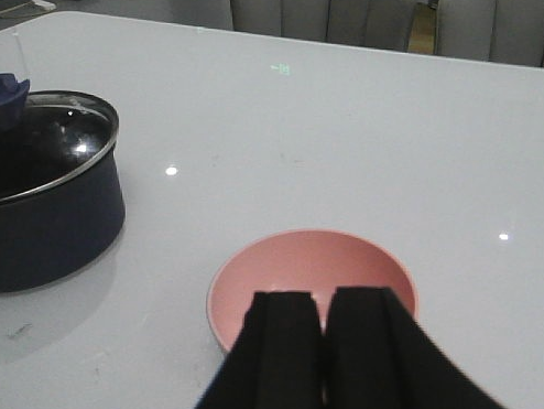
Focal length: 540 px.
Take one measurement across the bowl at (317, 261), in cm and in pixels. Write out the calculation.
True size ≈ 13.3 cm
Opposite edges: (207, 300), (401, 265)
Size in the image = √((401 − 207)² + (300 − 265)²) = 197 px
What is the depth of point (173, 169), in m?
0.590
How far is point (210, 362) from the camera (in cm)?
37.6
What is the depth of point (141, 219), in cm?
51.3
